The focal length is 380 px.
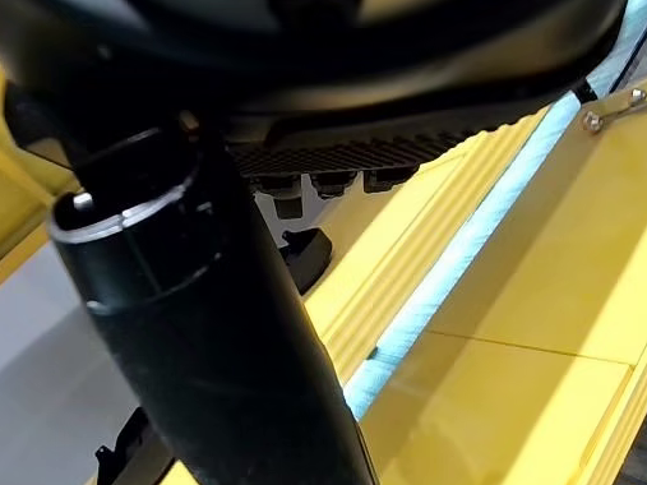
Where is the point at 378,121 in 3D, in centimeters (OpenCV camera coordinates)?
(0.9, -1.9, 6.4)

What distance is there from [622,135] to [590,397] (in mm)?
683

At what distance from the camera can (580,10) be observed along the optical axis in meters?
0.051

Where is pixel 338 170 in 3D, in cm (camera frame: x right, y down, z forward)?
(0.3, -1.5, 8.5)

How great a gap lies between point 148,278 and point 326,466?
53 mm

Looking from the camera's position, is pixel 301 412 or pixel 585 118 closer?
pixel 301 412

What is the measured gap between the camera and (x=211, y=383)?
0.067 metres

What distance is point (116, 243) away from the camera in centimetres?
5.8

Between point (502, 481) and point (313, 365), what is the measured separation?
2.052 ft

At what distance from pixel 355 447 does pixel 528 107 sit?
0.241ft

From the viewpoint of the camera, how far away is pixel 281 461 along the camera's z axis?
0.241 feet

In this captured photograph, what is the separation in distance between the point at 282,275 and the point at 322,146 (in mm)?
25

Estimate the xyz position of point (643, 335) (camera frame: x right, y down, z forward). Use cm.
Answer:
(45.3, 13.3, 58.0)

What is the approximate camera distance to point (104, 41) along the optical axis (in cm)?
4.7

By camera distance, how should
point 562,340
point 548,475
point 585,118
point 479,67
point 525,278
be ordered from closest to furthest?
point 479,67 → point 548,475 → point 562,340 → point 525,278 → point 585,118

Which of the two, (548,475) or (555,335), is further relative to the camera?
(555,335)

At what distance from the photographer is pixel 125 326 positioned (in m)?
0.063

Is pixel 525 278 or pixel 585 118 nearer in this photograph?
pixel 525 278

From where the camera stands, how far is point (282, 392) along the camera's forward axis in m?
0.072

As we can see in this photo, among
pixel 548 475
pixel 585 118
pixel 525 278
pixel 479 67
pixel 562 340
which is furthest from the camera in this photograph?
pixel 585 118

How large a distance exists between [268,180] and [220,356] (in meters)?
0.052

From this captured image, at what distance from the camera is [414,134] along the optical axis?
70 mm

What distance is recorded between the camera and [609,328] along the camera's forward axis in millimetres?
624
